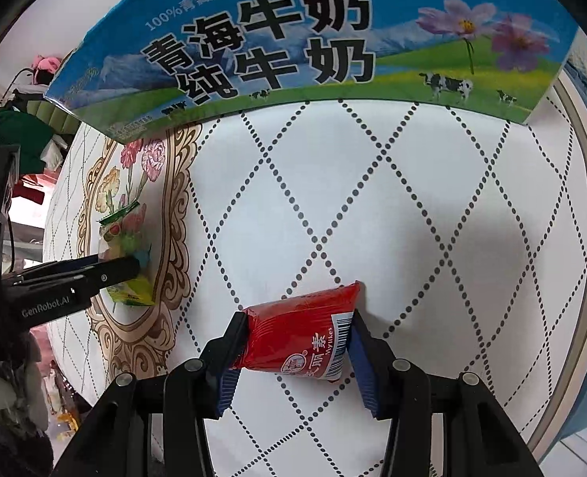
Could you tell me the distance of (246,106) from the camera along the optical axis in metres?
0.17

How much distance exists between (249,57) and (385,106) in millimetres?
94

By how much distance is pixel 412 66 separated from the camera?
0.345 feet

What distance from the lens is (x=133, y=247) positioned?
173 millimetres

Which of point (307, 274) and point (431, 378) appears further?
point (307, 274)

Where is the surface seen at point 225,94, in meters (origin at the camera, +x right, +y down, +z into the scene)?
(-0.050, -0.106, 0.152)

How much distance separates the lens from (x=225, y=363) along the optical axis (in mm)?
77

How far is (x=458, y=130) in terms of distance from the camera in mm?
125

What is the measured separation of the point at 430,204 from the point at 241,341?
124 millimetres

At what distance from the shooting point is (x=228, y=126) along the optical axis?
0.584 feet

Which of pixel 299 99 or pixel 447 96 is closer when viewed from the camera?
pixel 447 96

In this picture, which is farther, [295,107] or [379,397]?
[295,107]

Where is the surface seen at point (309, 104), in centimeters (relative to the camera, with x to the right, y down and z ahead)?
(1.1, -10.0, 16.1)

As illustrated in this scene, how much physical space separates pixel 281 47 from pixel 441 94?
106 mm

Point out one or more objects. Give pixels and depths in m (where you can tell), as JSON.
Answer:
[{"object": "red snack packet", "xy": [301, 334], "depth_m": 0.099}, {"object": "round table", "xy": [417, 224]}]

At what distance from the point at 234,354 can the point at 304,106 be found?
16.3cm

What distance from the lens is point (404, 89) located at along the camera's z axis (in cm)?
12.7

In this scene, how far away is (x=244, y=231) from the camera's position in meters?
0.16
